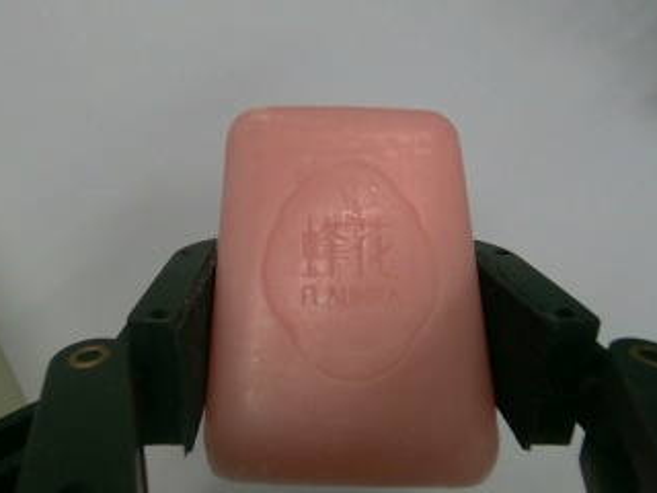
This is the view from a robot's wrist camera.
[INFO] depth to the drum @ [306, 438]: Not in this picture
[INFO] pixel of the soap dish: Soap dish not found
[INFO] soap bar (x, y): [348, 292]
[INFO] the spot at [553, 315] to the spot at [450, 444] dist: 27 mm
